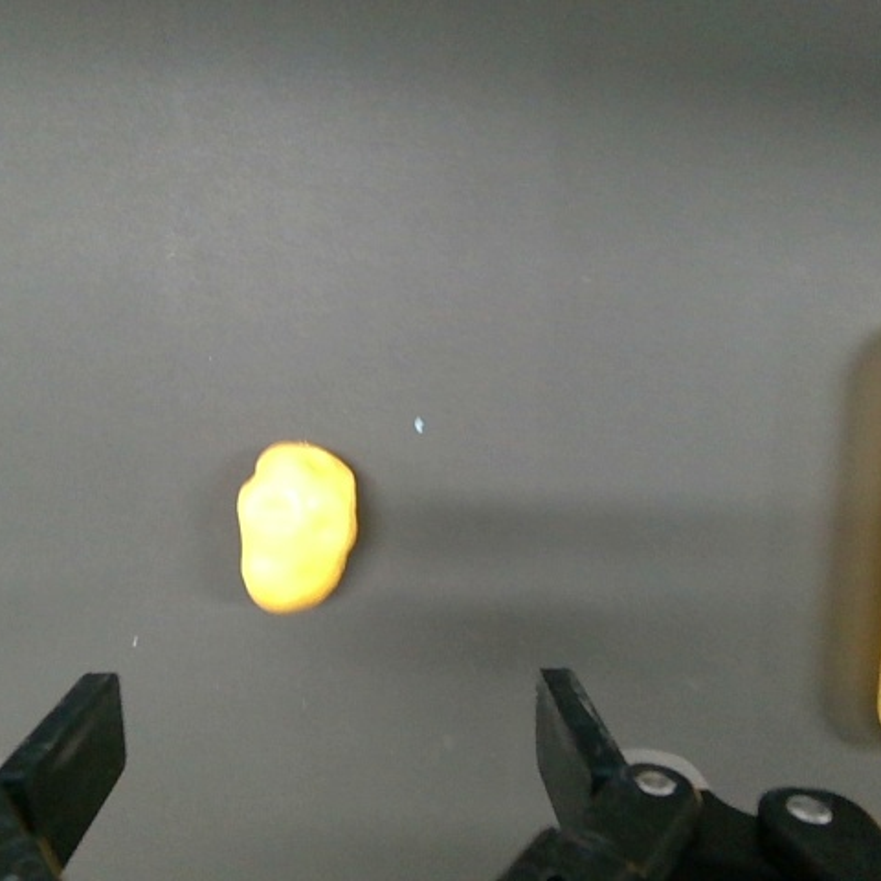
<question>how wide would u say the lumpy yellow potato at column 294, row 505 is
(in cm) Number only.</question>
<answer>6.1</answer>
<question>How long is the lumpy yellow potato at column 294, row 505 at its longest point? (in cm) Number only.</question>
<answer>9.2</answer>
<question>The lumpy yellow potato at column 294, row 505 — depth? (in cm) Number only.</question>
<answer>37.7</answer>
